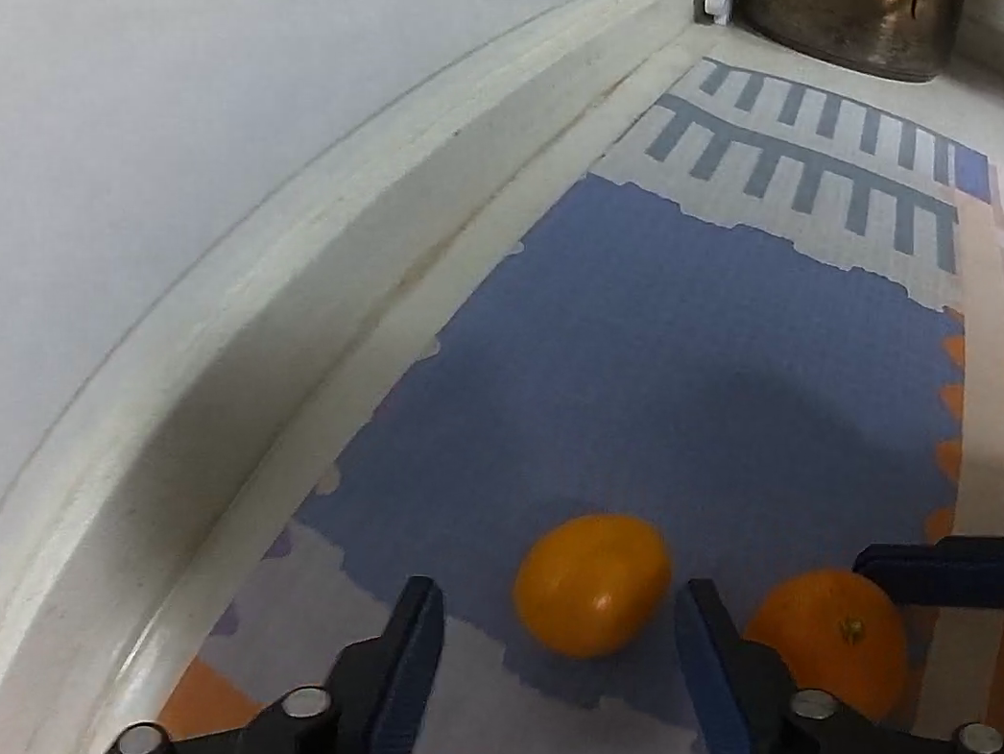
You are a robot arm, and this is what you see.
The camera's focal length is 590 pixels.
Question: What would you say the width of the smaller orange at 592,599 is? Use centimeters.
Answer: 3.2 cm.

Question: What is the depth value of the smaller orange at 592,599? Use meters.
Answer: 0.125 m.

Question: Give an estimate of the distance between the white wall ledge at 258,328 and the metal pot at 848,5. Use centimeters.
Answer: 43.4 cm.

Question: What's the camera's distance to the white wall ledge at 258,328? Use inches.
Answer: 6.2 in.

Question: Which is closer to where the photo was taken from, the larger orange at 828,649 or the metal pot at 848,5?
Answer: The larger orange.

